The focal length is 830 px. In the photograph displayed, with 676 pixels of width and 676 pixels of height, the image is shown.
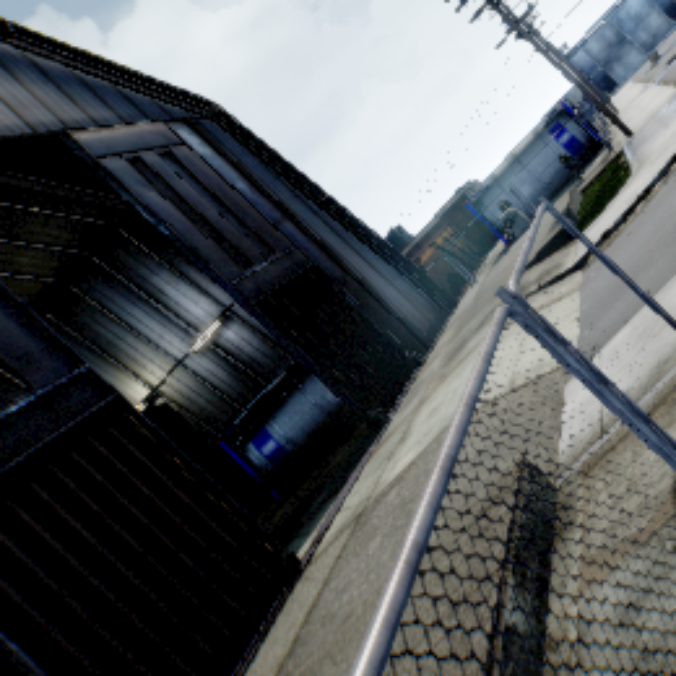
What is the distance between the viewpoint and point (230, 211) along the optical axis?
78.5 ft

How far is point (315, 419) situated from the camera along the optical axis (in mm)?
28948

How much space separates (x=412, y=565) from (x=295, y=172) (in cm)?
2773

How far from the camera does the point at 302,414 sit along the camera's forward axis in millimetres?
28993

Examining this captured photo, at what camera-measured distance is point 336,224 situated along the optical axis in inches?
1142

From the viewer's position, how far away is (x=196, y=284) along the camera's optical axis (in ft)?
104

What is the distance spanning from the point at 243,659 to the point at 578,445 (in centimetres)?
662

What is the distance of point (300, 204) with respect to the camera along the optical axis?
92.3 ft

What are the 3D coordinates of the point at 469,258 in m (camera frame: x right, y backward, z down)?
(6.95, -42.57, -4.30)

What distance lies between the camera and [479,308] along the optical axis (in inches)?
921

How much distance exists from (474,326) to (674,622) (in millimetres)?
16082

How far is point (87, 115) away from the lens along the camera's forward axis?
2261cm

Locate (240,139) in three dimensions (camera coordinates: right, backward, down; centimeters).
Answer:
(-314, -2838, -690)

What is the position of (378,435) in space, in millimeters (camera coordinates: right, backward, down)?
(1129, -20554, 2090)

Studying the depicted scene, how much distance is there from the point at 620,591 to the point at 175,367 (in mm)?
27834

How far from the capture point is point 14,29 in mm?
22393
